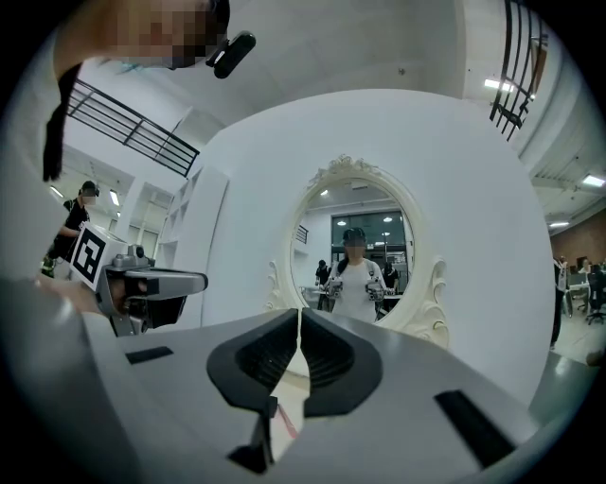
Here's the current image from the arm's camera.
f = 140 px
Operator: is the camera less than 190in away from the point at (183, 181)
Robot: Yes
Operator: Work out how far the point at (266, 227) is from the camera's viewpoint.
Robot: 27.9in
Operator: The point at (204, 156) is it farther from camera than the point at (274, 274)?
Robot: Yes
